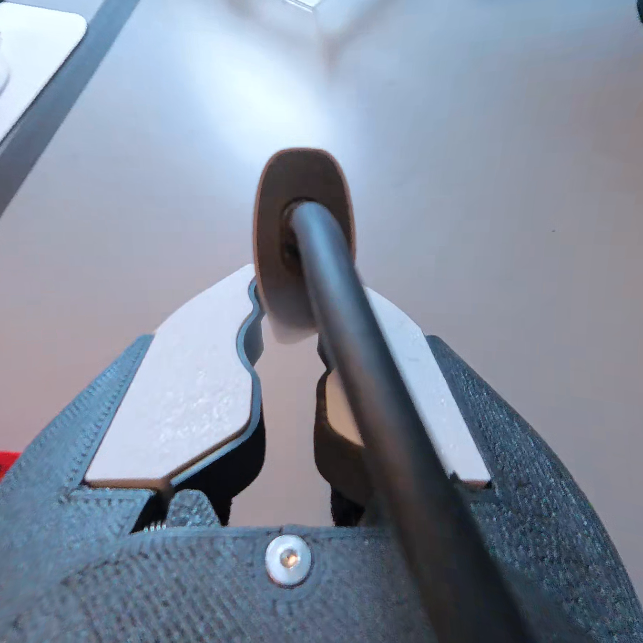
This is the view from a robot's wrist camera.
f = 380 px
> What distance separates the grey USB hub at (279, 196) from the camera in centimetres? Spell it out.
Ten centimetres.
> How far is the grey USB hub at (279, 196) from the white table at (477, 236) in centimetres? Spell it out.
Seventeen centimetres.
> How far is point (294, 482) from me, looking through this camera in centimetres? Spell it out.
Twenty-one centimetres.
> How far from point (430, 272) is point (294, 482) in centimetres? Spell it out.
Fourteen centimetres.
> So how far away from us is the white table at (477, 236) in this picture in centimetres? Spell it out.
Twenty-three centimetres.
